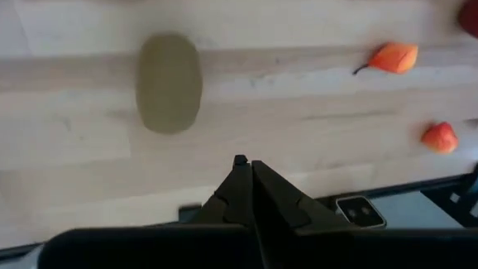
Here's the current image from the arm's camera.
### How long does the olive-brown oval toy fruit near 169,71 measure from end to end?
8.6cm

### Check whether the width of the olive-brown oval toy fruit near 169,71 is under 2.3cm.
no

